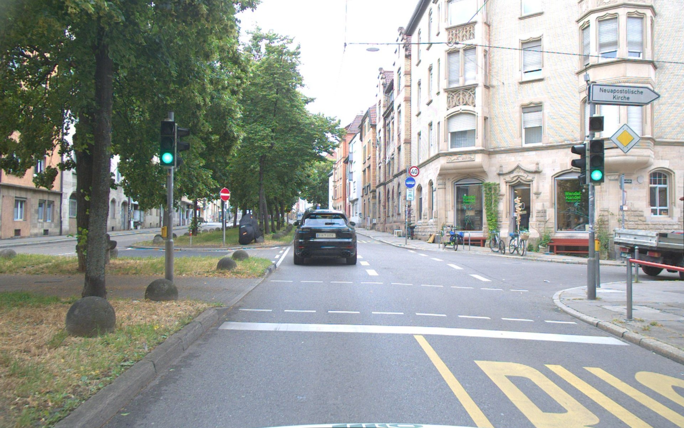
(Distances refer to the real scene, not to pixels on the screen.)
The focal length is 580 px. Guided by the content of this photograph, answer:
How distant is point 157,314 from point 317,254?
9731 mm

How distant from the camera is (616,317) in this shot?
9120 millimetres

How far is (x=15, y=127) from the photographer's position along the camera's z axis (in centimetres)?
1503

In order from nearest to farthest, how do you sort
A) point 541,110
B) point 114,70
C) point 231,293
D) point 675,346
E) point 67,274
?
point 675,346
point 114,70
point 231,293
point 67,274
point 541,110

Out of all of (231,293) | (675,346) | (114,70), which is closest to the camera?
(675,346)

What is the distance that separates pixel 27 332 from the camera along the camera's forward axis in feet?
20.2

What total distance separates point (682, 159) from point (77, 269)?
89.3ft

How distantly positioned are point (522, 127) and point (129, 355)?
28.4m

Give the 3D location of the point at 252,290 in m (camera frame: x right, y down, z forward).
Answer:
(-1.86, 1.48, 11.23)

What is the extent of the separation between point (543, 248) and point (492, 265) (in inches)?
441

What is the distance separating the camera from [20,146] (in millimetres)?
14912

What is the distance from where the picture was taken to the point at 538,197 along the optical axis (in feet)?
98.5

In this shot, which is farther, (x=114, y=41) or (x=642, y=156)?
(x=642, y=156)

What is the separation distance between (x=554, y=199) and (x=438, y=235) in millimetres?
6710

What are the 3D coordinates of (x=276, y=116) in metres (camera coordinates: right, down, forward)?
(-3.64, -4.57, 29.35)

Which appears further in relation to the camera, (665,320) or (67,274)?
(67,274)

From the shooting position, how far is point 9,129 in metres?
15.1

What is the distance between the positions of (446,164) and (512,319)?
23771mm

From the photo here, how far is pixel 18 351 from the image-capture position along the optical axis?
5163 millimetres

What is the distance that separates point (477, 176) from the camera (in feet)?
106

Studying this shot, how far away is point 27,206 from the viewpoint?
119ft

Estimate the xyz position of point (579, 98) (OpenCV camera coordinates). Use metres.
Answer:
(11.65, -5.37, 28.89)

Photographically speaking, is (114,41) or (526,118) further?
(526,118)
